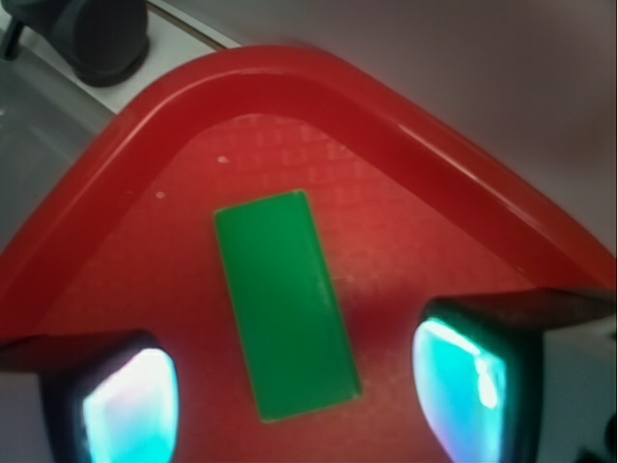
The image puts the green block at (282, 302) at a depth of 8.8 centimetres.
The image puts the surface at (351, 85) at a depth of 10.0 centimetres.
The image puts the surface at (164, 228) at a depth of 10.6 centimetres.
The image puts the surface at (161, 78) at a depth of 9.8 centimetres.
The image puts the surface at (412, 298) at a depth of 10.2 centimetres.
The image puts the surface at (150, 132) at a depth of 9.9 centimetres.
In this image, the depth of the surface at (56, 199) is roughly 9.2 centimetres.
